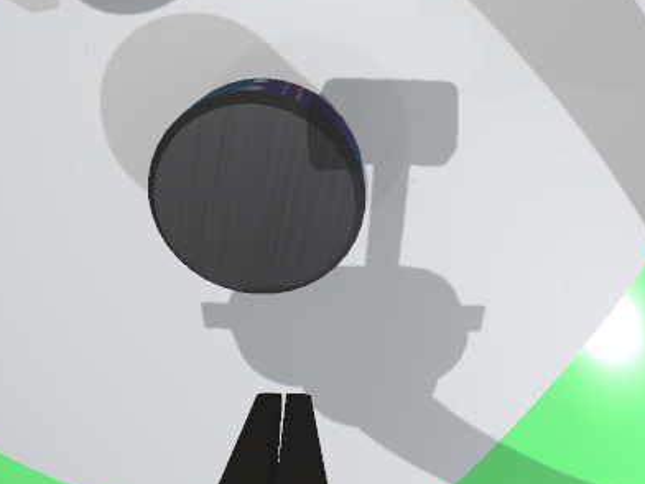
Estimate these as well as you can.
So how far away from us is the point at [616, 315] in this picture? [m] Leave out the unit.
0.247
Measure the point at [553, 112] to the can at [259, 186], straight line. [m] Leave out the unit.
0.130
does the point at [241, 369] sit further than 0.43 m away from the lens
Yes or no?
No.
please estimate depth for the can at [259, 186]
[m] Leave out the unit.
0.181
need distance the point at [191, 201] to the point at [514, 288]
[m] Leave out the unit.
0.161
